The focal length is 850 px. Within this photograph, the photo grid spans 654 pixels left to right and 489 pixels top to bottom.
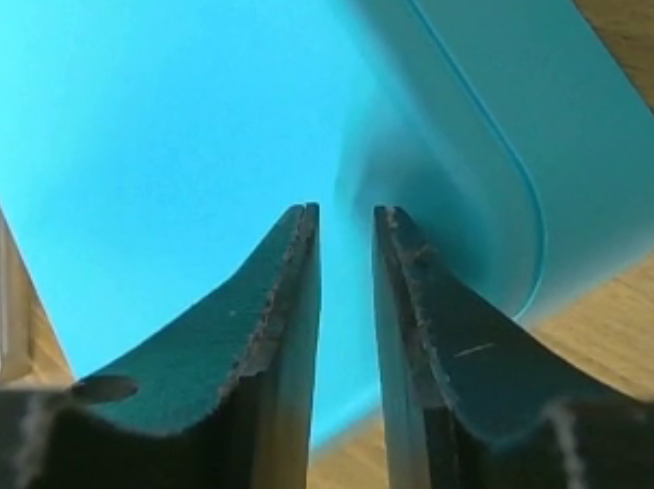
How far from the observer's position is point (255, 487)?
0.074 m

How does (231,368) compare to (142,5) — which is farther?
(142,5)

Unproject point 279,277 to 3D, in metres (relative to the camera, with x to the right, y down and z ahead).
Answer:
(-0.007, 0.004, 0.111)

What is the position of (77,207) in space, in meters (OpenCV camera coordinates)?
(-0.074, -0.011, 0.236)

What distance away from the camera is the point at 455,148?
0.136 meters

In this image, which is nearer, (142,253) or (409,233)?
(409,233)

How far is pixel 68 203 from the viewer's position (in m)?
0.239

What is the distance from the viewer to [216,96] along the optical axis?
0.570 ft

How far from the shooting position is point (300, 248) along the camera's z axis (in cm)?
12.6

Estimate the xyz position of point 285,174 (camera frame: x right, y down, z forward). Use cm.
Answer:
(-1.0, -1.4, 16.3)

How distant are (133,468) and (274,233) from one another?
95mm

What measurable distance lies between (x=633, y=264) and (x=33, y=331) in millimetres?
346

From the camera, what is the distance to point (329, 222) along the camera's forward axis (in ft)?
0.517

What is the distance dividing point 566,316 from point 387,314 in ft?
0.274

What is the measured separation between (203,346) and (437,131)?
65mm

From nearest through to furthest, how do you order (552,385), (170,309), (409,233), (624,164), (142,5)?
1. (552,385)
2. (409,233)
3. (624,164)
4. (142,5)
5. (170,309)

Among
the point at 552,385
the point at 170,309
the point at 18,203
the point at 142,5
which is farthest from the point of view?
the point at 18,203

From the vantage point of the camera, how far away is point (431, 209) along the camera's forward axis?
0.140m

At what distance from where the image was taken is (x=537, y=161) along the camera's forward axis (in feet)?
0.470

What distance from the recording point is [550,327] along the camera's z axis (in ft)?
0.662

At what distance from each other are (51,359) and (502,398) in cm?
38.9

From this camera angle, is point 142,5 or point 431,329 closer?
point 431,329

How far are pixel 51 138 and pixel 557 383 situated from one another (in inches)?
7.71
